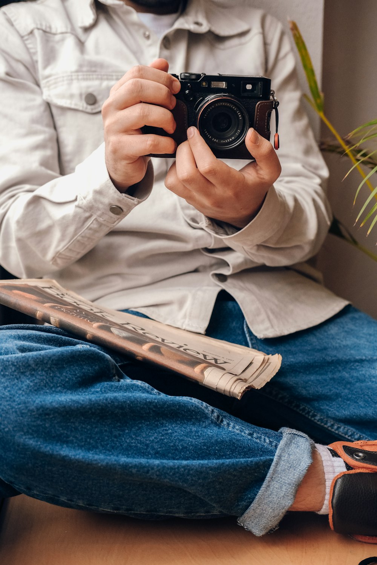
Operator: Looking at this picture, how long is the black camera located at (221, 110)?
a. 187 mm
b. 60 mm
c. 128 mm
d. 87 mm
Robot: c. 128 mm
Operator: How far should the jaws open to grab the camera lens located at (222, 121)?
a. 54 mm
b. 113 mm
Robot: a. 54 mm
